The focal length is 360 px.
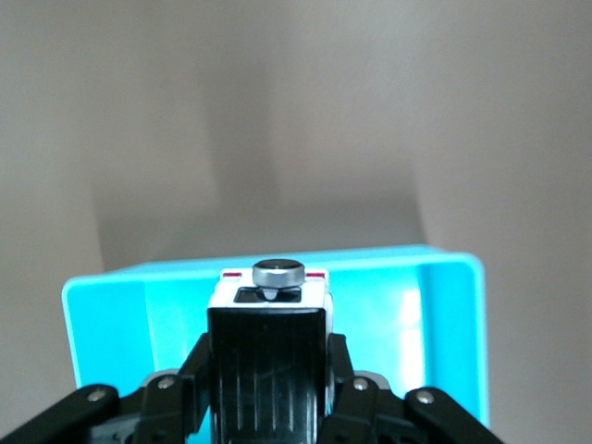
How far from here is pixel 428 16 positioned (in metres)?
0.32

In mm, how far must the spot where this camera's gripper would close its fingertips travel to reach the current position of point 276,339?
39

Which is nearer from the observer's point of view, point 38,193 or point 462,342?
point 462,342

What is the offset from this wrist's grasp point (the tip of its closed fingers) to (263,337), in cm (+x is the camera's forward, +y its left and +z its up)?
(-3.5, 0.2, 1.9)

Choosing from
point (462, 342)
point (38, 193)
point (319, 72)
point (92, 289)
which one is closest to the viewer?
point (462, 342)

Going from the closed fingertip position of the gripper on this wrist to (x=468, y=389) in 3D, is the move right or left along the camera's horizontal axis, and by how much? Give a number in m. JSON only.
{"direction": "right", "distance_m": 0.141}

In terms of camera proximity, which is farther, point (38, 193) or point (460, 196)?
point (38, 193)

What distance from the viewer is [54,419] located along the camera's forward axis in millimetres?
98

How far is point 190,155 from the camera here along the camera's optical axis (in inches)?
13.64

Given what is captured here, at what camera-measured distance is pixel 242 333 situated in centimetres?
12.9

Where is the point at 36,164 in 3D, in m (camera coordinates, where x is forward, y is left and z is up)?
(0.360, 0.266, 0.060)

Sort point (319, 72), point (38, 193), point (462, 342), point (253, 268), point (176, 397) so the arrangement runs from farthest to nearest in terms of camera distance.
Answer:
point (38, 193) → point (319, 72) → point (462, 342) → point (253, 268) → point (176, 397)

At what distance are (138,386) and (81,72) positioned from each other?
1.005ft

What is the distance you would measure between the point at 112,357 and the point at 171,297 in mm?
76

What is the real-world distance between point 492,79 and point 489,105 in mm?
23

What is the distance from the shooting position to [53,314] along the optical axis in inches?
14.83

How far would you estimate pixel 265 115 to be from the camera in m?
0.34

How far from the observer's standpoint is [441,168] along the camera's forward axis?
328 mm

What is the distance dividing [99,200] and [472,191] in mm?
362

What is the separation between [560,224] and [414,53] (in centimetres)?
20.4

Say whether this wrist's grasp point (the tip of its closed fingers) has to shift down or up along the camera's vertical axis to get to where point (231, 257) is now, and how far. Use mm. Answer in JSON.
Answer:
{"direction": "up", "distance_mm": 26}

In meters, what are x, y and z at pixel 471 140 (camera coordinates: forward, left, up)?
(0.323, -0.157, 0.076)

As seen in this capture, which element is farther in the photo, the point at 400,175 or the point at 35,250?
the point at 35,250

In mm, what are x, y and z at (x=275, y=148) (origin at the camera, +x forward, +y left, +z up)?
(339, 22, 71)

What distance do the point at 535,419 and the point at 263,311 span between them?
36.2 cm

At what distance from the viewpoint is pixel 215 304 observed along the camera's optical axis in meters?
0.13

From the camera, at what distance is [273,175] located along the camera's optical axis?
1.121 feet
